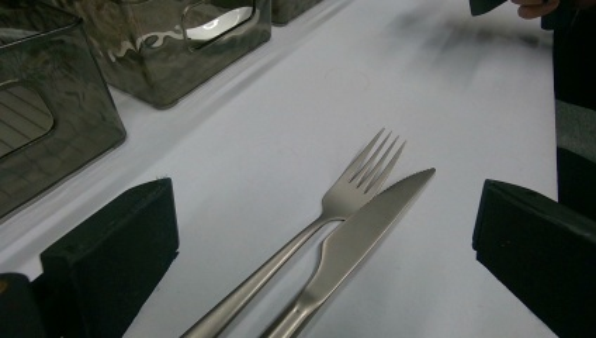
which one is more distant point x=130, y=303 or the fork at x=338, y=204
The farther one is the fork at x=338, y=204.
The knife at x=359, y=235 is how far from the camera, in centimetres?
The knife at x=359, y=235 sits about 16.3 cm away.
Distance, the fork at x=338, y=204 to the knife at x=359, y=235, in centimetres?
Somewhere around 2.2 cm.
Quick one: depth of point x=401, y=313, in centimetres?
13.8 cm or so.
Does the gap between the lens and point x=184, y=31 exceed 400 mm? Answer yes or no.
no
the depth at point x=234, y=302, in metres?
The camera is 0.137 m from point x=234, y=302.
